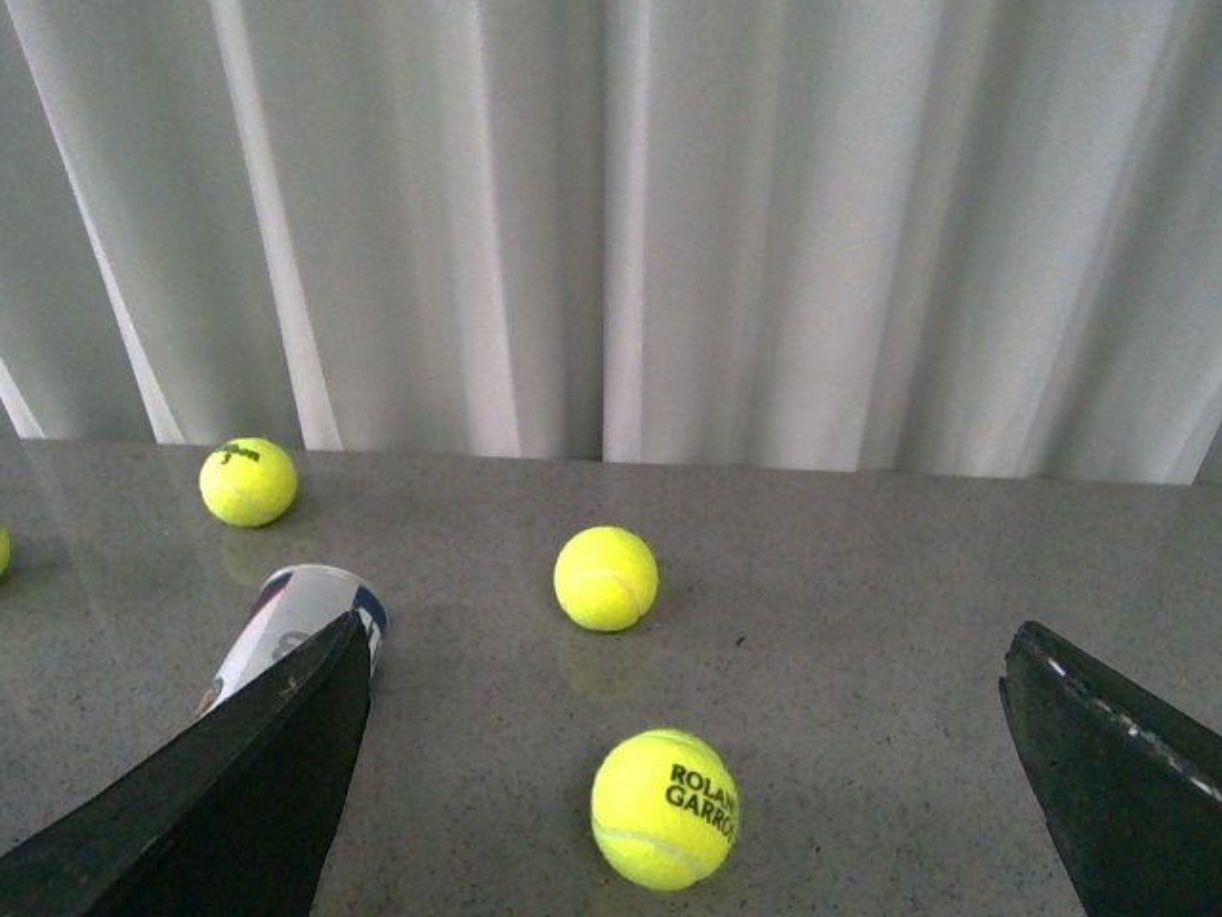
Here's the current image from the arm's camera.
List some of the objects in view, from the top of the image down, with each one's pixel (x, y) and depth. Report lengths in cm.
- yellow tennis ball: [249, 482]; 56.3 cm
- yellow tennis ball: [606, 577]; 46.9 cm
- silver can: [294, 604]; 40.9 cm
- yellow tennis ball: [667, 812]; 32.2 cm

